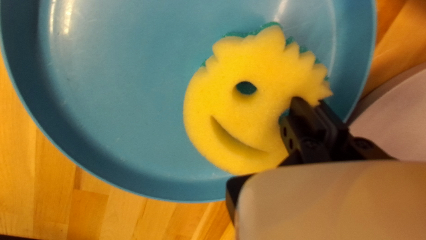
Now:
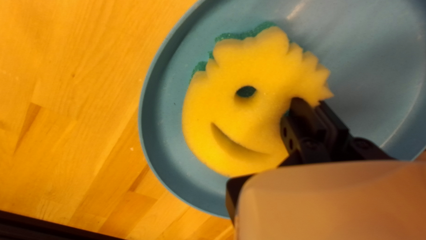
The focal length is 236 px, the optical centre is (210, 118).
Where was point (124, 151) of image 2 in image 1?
[48, 144]
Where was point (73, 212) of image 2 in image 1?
[33, 222]
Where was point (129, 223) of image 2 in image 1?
[93, 227]
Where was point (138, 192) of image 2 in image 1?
[85, 189]
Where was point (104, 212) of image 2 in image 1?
[62, 218]
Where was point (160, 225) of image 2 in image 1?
[126, 226]
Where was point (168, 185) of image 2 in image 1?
[91, 170]
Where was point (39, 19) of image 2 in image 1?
out of view
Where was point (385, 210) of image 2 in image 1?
on the gripper
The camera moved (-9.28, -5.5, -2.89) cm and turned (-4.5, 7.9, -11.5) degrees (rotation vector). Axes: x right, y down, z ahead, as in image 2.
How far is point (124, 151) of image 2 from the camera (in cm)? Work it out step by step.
Match in image 1: (48, 144)
Lens distortion: small
Without the rotation = (48, 144) rotated by (4.5, -7.9, 11.5) degrees = (-5, 87)
Shift in x = -5 - 124 = -129 px
Pixels from centre = -5 - 210 = -215 px
Depth = (focal length * move right - pixels from centre * move ahead) / shift = (236 * (-9.28) - (-215) * (-2.89)) / (-129) = (-2190.08 - 621.35) / (-129) = -2811.43 / (-129) = 21.8 cm
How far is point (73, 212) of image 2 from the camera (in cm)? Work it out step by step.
Match in image 1: (33, 222)
Lens distortion: small
Without the rotation = (33, 222) rotated by (4.5, -7.9, 11.5) degrees = (-36, 169)
Shift in x = -36 - 73 = -109 px
Pixels from centre = -36 - 210 = -246 px
Depth = (focal length * move right - pixels from centre * move ahead) / shift = (236 * (-9.28) - (-246) * (-2.89)) / (-109) = (-2190.08 - 710.94) / (-109) = -2901.02 / (-109) = 26.6 cm
